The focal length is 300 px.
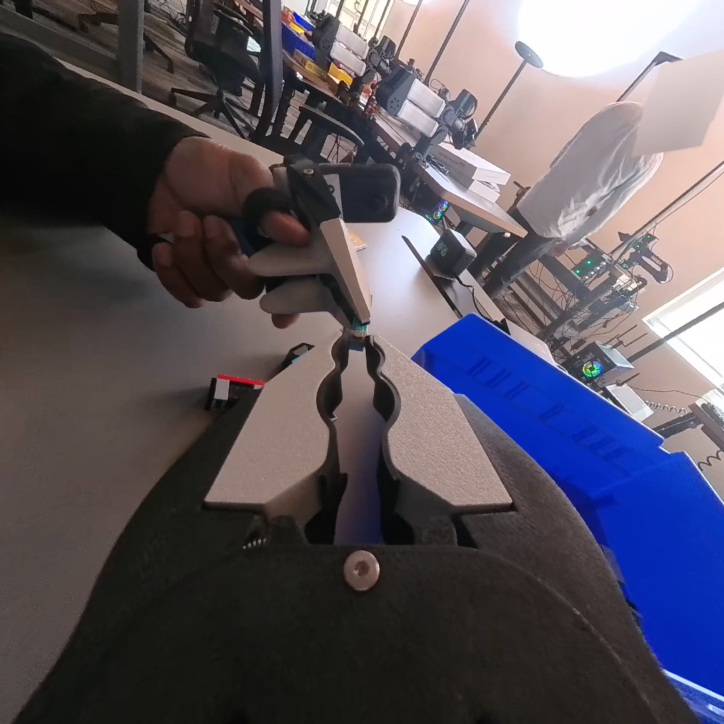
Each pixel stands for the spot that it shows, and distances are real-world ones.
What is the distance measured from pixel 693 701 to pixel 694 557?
21.1 cm

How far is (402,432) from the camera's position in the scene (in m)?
0.082

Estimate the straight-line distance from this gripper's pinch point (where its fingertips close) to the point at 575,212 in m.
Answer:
2.143

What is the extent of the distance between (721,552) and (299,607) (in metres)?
0.391

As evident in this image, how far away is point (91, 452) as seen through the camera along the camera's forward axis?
15.9 cm

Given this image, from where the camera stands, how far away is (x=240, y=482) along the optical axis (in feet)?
0.222

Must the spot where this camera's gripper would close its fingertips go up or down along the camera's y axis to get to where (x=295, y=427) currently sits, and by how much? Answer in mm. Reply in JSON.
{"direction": "down", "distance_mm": 32}

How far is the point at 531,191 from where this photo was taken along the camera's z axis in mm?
1889

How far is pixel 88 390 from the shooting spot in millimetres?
176

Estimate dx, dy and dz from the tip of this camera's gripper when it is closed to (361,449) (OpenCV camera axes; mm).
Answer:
(1, 85, 91)

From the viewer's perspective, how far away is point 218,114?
8.356 ft

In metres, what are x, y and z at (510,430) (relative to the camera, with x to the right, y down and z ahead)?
(0.160, 0.074, 0.328)

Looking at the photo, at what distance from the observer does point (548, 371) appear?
282 millimetres

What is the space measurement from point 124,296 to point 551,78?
4.919 m

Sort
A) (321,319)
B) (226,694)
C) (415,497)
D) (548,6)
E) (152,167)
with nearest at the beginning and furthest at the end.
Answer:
(226,694) → (415,497) → (152,167) → (321,319) → (548,6)

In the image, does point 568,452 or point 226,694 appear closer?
point 226,694

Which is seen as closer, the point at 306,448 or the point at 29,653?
the point at 306,448

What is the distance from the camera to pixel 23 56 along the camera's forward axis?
0.187 m

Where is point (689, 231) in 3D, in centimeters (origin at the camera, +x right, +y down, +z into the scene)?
(290.9, -115.6, 269.5)

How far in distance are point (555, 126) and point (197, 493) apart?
15.515 feet

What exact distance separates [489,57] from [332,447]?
5.502 metres

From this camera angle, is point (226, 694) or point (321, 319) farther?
point (321, 319)

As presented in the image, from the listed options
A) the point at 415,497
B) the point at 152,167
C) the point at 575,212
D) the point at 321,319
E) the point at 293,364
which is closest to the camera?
the point at 415,497

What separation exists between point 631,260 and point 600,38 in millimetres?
2505

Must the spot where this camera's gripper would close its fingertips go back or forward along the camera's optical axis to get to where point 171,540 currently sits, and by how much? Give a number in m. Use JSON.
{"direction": "back", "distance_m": 0.096}

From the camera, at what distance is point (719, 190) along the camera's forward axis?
2.531 metres

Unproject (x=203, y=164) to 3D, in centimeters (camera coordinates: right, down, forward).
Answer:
(-10.0, -12.4, 19.0)
